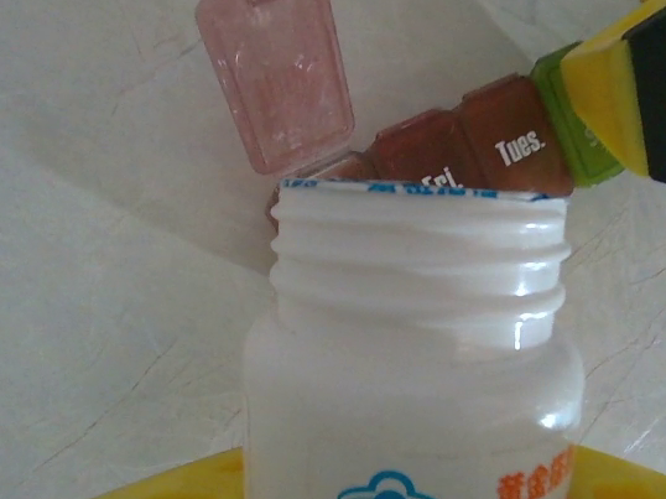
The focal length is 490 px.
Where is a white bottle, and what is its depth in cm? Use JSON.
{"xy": [409, 377], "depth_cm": 5.2}
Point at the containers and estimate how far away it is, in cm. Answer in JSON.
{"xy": [489, 146], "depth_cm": 13.5}
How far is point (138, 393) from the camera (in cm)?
12.5
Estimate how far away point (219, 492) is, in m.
0.069
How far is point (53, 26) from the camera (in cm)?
11.8
